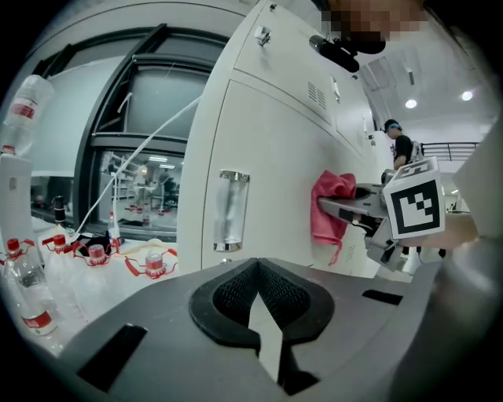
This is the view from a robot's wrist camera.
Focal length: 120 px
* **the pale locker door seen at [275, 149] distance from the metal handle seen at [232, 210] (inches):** 4.5
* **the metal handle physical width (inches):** 1.5
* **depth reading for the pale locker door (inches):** 6.9
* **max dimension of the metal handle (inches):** 4.3
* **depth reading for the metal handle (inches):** 6.0
